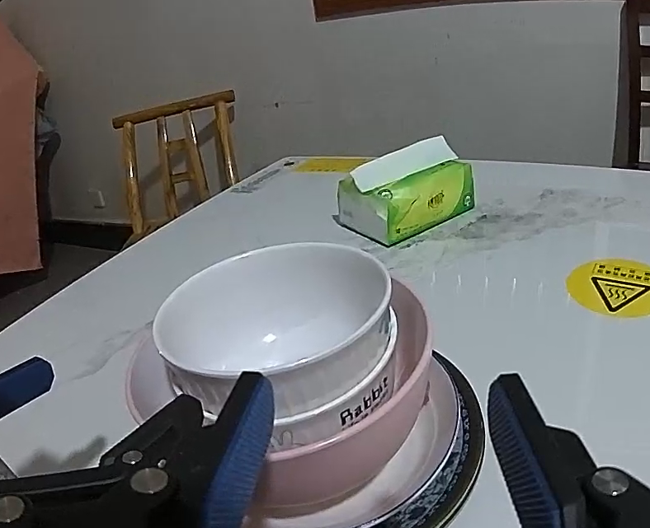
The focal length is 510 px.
Prompt: What's the depth to the spot at (450,24) (m)?
Response: approx. 1.2 m

Prompt: Which sits further from the lens, the spot at (33,229) or the spot at (534,159)?
Response: the spot at (33,229)

Prompt: I want to know how far the spot at (496,98) is from the camera. [m]
Response: approx. 1.2 m

Prompt: Depth to the spot at (142,119), please. [m]
Response: approx. 1.5 m

